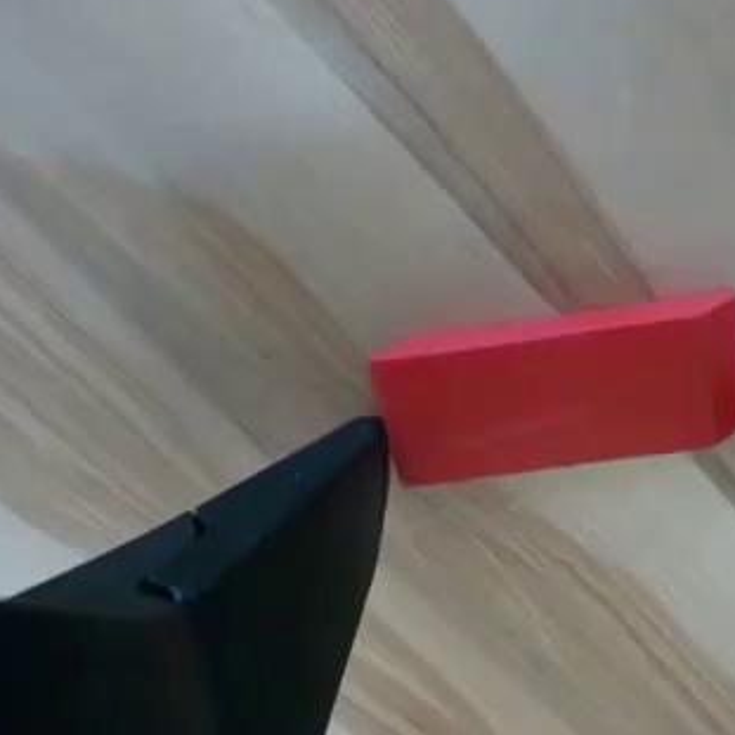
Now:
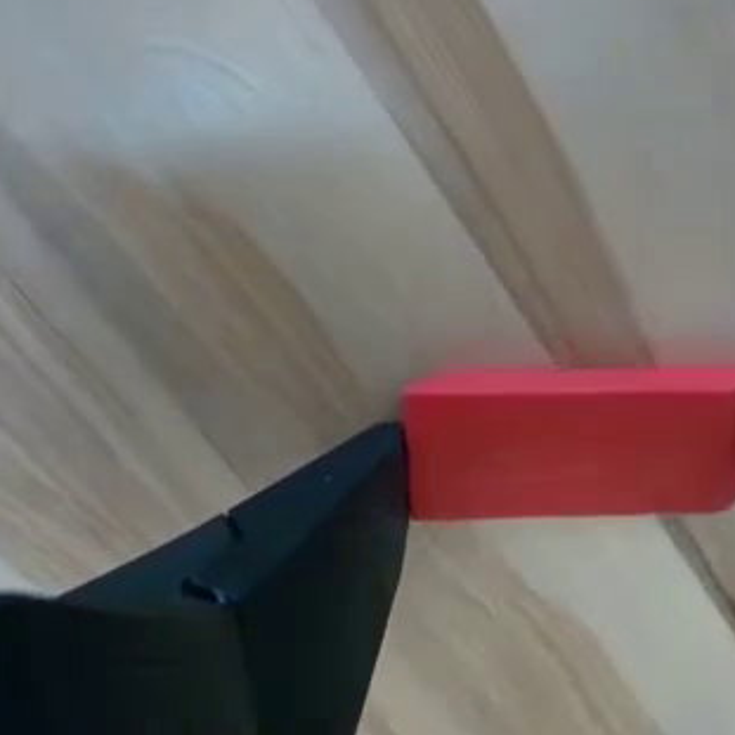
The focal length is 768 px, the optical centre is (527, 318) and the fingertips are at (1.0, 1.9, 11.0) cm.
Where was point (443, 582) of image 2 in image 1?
[483, 541]
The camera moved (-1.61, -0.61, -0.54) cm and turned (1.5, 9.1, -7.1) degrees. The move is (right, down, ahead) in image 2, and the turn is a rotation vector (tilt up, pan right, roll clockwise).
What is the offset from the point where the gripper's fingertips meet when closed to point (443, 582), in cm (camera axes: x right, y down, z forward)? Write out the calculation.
Same point in image 1: (483, 541)
Lens distortion: small
Without the rotation = (483, 541) rotated by (-1.5, -9.1, 7.1) degrees = (328, 554)
Parallax in x = 328 - 443 = -115 px
Pixels from centre = 328 - 527 = -199 px
Depth = (focal length · move right - pixels from centre · move ahead) / parallax = (768 · (-1.61) - (-199) · (-0.54)) / (-115) = (-1236.48 - 107.46) / (-115) = -1343.94 / (-115) = 11.7 cm
Right of the camera = (x - centre x) · depth / focal length = (443 - 527) · 11.7 / 768 = -1.3 cm
Down from the camera = (y - centre y) · depth / focal length = (582 - 318) · 11.7 / 768 = 4.0 cm
Offset = (right, down, depth) - fingertips = (-1.3, 4.0, 11.7) - (1.0, 1.9, 11.0) = (-2.3, 2.1, 0.7) cm
Would closing now pinch that exact spot? no
